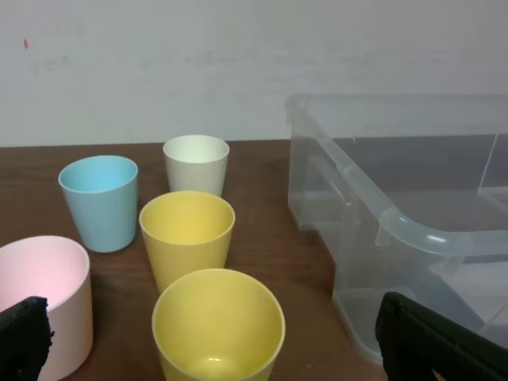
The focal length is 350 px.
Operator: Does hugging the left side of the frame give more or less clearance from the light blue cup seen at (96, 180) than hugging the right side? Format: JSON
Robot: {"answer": "less"}
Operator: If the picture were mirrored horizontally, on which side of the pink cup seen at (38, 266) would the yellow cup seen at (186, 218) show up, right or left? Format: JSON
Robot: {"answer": "left"}
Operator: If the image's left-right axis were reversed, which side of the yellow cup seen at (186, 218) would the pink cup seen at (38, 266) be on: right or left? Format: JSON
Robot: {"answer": "right"}
